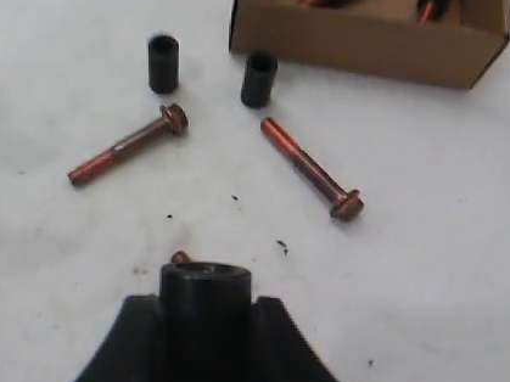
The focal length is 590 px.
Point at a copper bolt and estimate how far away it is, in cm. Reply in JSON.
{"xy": [172, 123], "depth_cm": 31.3}
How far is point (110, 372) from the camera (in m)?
0.080
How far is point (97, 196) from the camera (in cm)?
30.6
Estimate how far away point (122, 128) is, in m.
0.321
